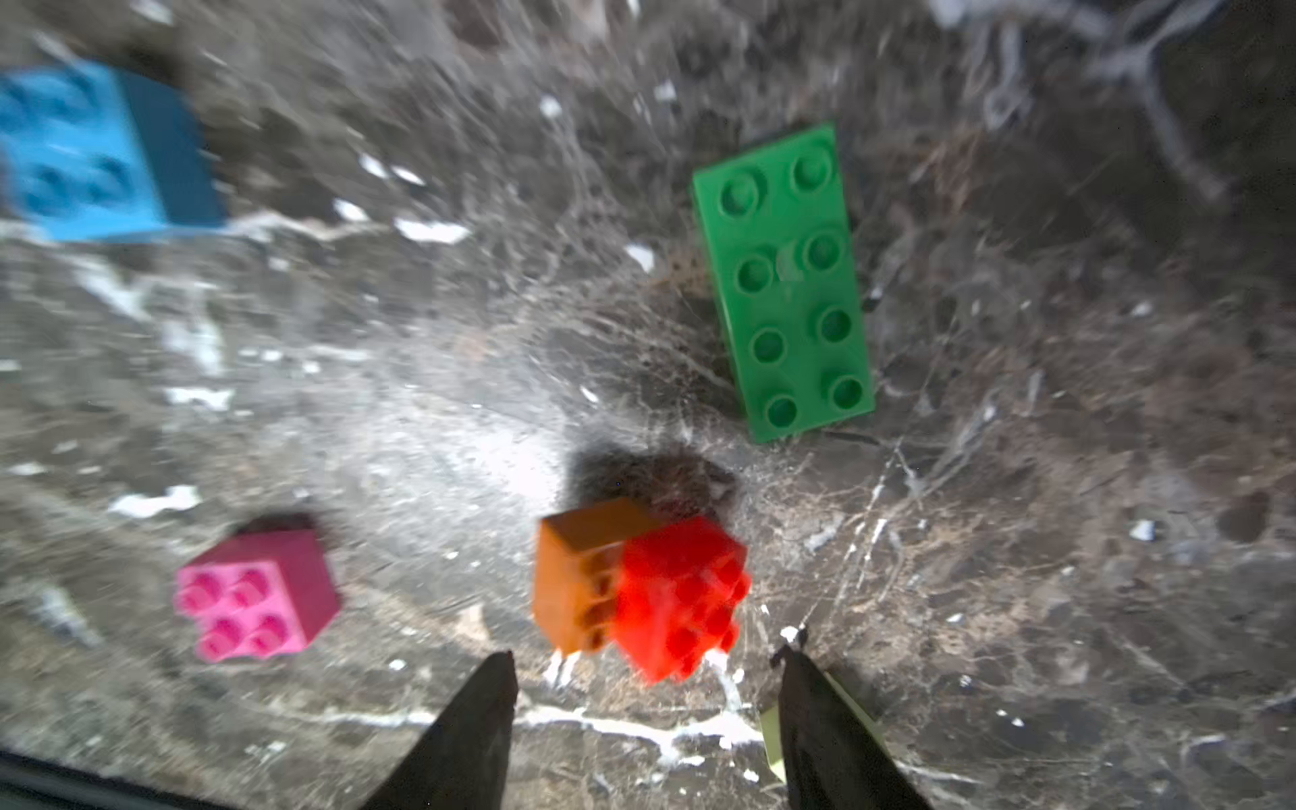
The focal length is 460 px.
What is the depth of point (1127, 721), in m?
0.168
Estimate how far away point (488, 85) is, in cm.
11.6
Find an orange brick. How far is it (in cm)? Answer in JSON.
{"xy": [582, 538], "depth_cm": 12.1}
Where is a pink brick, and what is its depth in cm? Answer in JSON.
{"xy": [258, 597], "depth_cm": 13.9}
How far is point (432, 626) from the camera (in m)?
0.167
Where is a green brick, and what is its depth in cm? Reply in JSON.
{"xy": [771, 204], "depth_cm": 10.4}
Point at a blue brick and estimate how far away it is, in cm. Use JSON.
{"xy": [110, 178], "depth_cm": 10.6}
